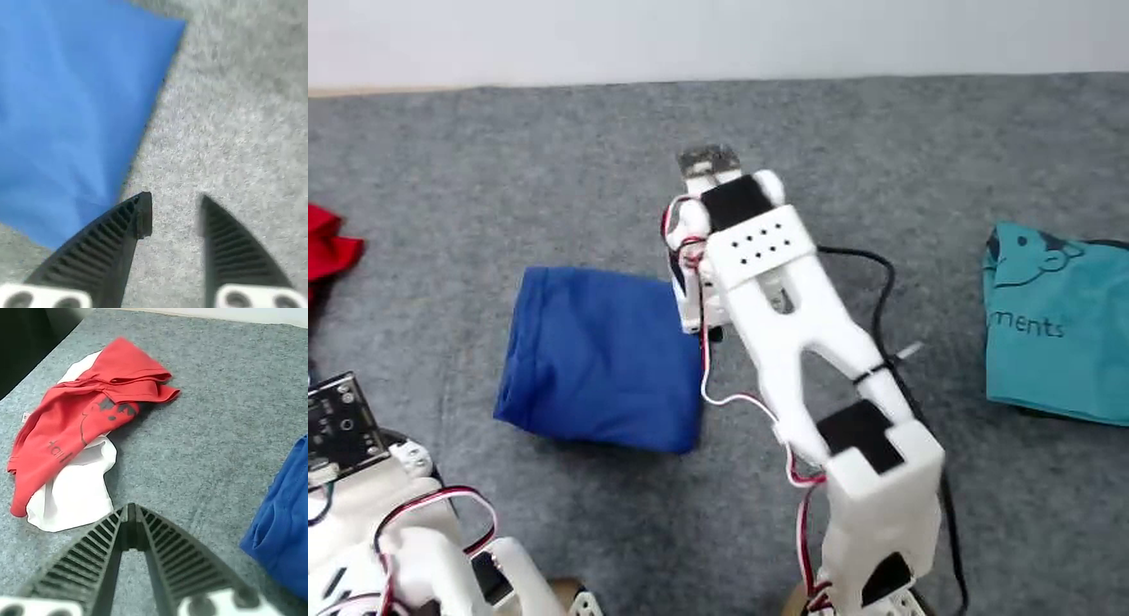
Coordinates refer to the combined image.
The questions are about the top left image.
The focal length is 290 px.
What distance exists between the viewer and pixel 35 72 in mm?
178

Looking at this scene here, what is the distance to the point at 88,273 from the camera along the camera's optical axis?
84 mm

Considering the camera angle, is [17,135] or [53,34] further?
[17,135]

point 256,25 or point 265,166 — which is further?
point 265,166

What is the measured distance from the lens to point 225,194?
0.21 meters

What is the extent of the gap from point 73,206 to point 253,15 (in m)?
0.17

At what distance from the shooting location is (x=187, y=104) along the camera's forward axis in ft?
0.59

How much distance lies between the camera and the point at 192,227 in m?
0.22

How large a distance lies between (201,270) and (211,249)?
0.16m

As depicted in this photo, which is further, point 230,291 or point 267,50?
point 267,50

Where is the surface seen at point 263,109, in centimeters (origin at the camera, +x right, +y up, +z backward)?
(6.8, 2.8, -17.7)

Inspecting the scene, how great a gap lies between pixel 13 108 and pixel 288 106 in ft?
0.56

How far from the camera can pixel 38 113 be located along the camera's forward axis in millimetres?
189

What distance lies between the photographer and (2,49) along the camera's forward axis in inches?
6.85

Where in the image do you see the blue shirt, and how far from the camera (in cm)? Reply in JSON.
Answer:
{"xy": [42, 97], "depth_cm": 18.4}

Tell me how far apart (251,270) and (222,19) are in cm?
13.2

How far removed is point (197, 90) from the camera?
0.574 ft

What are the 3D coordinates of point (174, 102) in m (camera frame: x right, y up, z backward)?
(0.013, 0.032, -0.180)
